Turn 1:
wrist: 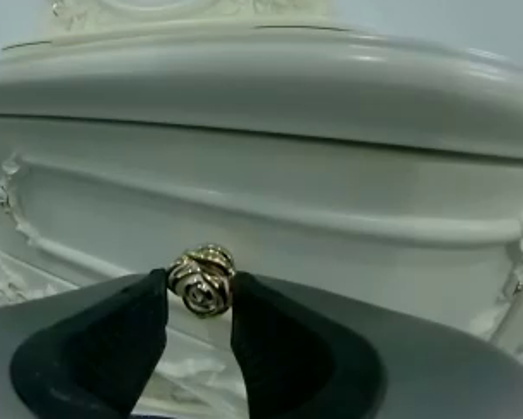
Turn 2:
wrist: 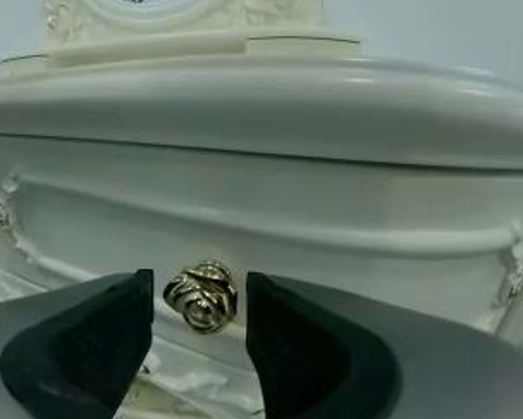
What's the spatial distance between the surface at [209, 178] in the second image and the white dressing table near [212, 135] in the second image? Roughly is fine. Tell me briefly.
approx 0.02m
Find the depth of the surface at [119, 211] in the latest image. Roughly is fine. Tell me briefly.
Roughly 0.12m from the viewpoint.
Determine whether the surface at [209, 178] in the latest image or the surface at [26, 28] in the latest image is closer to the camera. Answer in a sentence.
The surface at [209, 178] in the latest image sits closer.
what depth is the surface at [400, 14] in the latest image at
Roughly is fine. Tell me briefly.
Roughly 0.41m.
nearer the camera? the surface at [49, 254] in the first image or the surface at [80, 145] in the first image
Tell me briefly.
The surface at [80, 145] in the first image.
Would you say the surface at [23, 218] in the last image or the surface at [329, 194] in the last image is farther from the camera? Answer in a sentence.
That would be the surface at [23, 218] in the last image.
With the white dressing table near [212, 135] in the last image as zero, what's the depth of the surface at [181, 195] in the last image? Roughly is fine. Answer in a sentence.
The surface at [181, 195] in the last image is 0.02m farther back.
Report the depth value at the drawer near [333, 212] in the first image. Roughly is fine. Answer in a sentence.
It's 0.10m away.
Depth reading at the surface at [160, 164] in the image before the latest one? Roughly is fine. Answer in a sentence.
It's about 0.10m away.
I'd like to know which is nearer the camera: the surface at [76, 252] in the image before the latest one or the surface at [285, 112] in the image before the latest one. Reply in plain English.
Closer: the surface at [285, 112] in the image before the latest one
